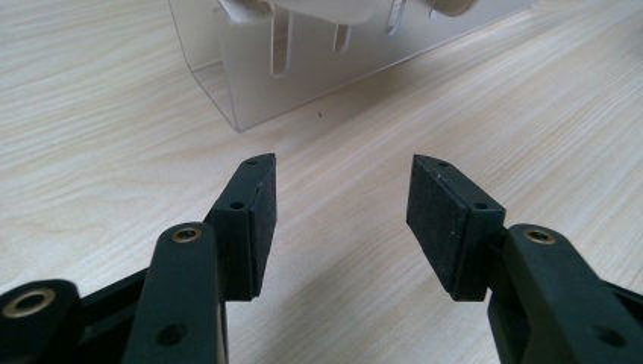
Give the depth of the spot at (308,160) relative to the camera. Answer in mm.
Approximately 174 mm
Which is at a greater distance from the camera, the spot at (587,41) or the spot at (357,163)?
The spot at (587,41)
Please tell me the depth of the spot at (38,41) as seen from the camera. Answer in mm.
Approximately 219 mm
Work out how far the spot at (205,167) is from the camera's viewpoint. Answer in mm.
Approximately 167 mm
Distance of the spot at (587,193) from the lens in mm?
Approximately 173 mm
For the log: distance between the spot at (38,41) and the spot at (308,160) in mm?
Approximately 205 mm
I'm wondering how far the spot at (205,167) is from the spot at (587,41). Answer in mm.
Approximately 313 mm
